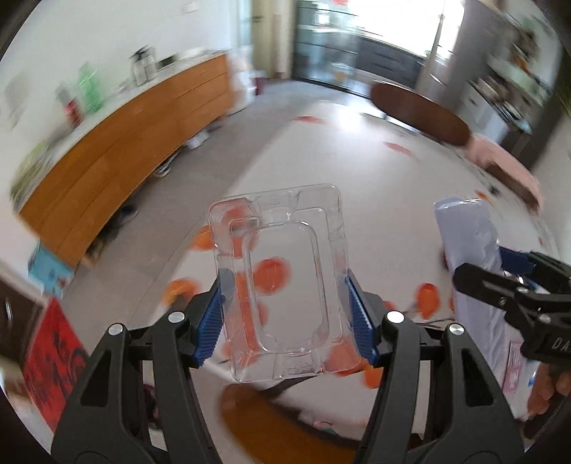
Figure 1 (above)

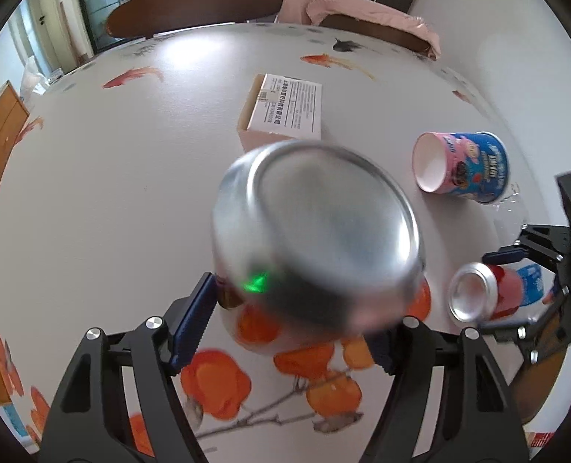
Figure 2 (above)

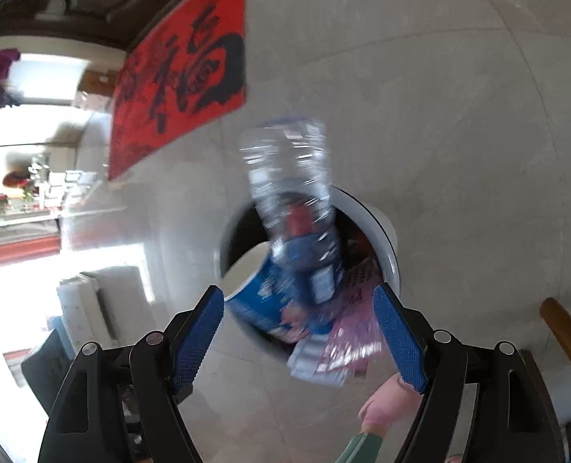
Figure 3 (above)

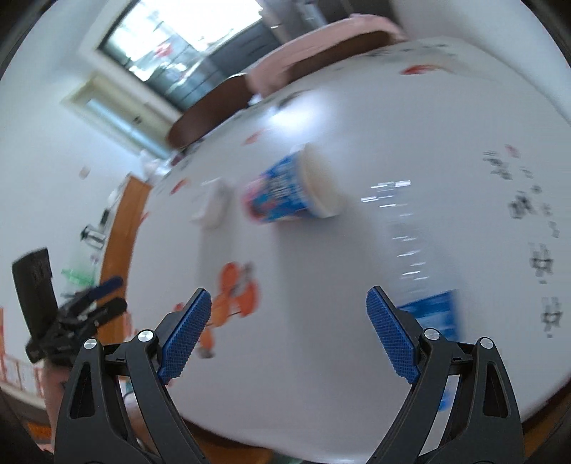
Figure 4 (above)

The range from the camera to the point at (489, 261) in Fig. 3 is 35.1 centimeters.
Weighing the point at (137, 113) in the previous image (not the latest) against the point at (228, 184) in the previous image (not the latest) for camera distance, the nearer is the point at (228, 184) in the previous image (not the latest).
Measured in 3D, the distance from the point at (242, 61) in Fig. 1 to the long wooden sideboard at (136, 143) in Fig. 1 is 128.6 centimeters.
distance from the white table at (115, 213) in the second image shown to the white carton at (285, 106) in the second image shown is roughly 18.3 centimeters
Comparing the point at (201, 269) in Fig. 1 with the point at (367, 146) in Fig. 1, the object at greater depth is the point at (367, 146) in Fig. 1.
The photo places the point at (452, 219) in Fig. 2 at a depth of 22.7 centimeters.
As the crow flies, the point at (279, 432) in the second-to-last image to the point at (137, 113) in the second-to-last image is 150.1 centimeters.
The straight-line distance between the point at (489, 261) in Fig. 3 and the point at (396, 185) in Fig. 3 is 24.5 centimeters.
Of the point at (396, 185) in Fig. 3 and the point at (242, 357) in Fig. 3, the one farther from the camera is the point at (242, 357) in Fig. 3.
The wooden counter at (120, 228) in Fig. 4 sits 144.1 centimeters from the camera.
